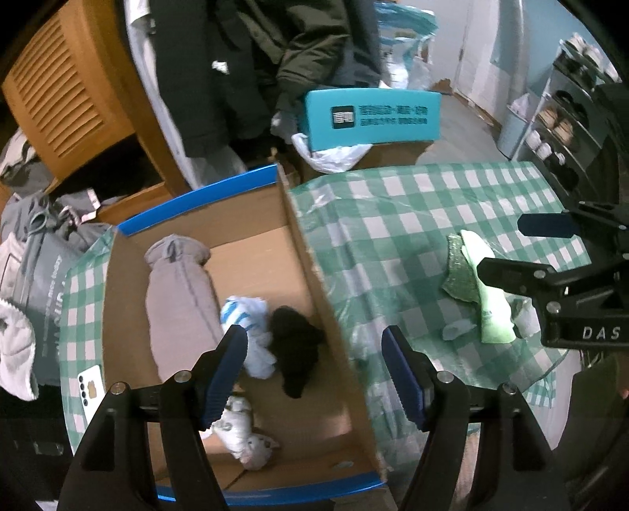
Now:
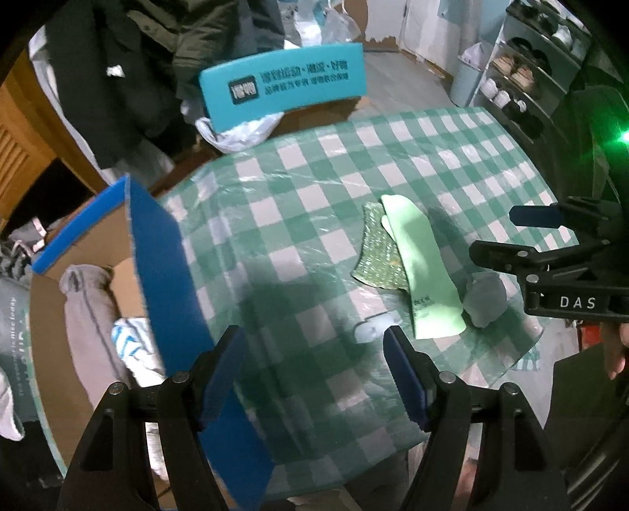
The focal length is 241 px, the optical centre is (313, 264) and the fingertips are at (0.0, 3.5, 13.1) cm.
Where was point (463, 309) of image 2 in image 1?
[514, 324]
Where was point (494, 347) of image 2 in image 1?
[534, 355]
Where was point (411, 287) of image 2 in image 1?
[481, 302]
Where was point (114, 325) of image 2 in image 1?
[227, 300]
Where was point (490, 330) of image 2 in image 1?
[531, 342]
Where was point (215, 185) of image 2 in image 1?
[332, 196]
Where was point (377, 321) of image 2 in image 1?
[457, 324]
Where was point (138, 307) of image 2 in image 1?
[240, 290]
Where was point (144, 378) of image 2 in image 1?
[255, 354]
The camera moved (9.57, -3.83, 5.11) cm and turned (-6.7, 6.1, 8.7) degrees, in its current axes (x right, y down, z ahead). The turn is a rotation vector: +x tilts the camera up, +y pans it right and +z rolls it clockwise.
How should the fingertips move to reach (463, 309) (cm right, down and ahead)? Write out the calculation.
Match in image 1: (514, 324)
Lens distortion: too large to triangulate
Depth by eye ≈ 23.1 cm
Right of the camera ≈ 16.9 cm
Down from the camera ≈ 5.1 cm
Offset = (right, down, depth) − fingertips = (16.9, 5.1, 23.1) − (0.0, 3.5, 13.1) = (16.9, 1.6, 10.0) cm
Between the fingers? no
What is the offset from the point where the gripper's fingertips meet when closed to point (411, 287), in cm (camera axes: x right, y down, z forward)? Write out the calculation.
Match in image 1: (481, 302)
Lens distortion: noticeable, but triangulation still works here
With the camera's turn undone = (481, 302) rotated by (6.7, -6.1, -8.7) degrees = (446, 250)
Shift in y = 250 − 287 = -37 px
Pixels from centre = 250 − 264 = -14 px
Depth = (focal length × move down − pixels from centre × move ahead) ÷ shift = (241 × (-3.83) − (-14) × 5.11) ÷ (-37) = (-923.03 − (-71.54)) ÷ (-37) = -851.49 ÷ (-37) = 23.0 cm
Right of the camera ≈ 10.0 cm
Down from the camera ≈ 2.4 cm
Offset = (right, down, depth) − fingertips = (10.0, 2.4, 23.0) − (0.0, 3.5, 13.1) = (10.0, -1.1, 9.9) cm
Between the fingers? no
